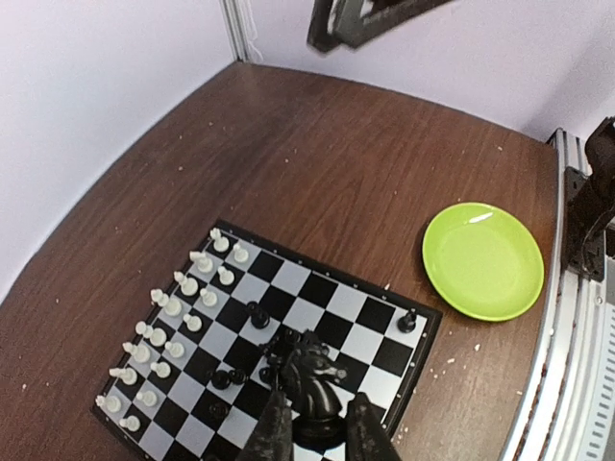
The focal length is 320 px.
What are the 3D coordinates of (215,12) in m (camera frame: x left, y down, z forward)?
(0.226, -0.513, 0.582)

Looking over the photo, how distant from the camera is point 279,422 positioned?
7.4 cm

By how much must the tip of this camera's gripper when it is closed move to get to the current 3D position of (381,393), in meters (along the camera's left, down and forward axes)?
(-0.057, 0.084, 0.172)

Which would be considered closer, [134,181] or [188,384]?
[188,384]

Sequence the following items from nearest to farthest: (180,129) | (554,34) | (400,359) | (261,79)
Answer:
(400,359) < (554,34) < (180,129) < (261,79)

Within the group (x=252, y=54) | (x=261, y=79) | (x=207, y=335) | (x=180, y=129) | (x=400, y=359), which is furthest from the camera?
(x=252, y=54)

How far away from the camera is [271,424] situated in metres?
0.073

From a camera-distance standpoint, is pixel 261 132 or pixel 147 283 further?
pixel 261 132

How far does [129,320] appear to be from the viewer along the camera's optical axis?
340mm

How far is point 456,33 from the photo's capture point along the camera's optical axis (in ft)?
1.432

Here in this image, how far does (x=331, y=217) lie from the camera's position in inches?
15.53

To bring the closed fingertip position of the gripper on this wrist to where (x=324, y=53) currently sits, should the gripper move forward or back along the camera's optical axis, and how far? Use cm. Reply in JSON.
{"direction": "forward", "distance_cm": 8.7}

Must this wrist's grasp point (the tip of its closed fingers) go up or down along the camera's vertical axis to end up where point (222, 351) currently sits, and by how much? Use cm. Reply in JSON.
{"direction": "down", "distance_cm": 5.6}

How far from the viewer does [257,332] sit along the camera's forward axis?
307 mm

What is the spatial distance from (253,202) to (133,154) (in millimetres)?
288

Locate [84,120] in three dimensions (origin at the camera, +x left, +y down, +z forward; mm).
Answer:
(408, -210, 443)

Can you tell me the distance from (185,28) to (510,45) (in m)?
0.621

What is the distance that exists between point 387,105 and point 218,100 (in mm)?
320

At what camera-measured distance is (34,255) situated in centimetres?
41.1

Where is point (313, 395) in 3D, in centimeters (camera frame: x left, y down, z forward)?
(0.1, 4.5, 8.6)

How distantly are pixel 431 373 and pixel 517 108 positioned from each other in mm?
491

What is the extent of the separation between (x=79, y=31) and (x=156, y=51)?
0.570 feet

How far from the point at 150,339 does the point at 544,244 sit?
0.481 metres

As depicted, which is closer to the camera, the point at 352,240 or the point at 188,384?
the point at 188,384

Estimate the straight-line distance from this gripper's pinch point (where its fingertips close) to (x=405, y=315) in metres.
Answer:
0.219

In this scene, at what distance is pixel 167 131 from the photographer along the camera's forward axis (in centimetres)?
53.6

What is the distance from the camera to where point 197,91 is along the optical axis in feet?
1.985
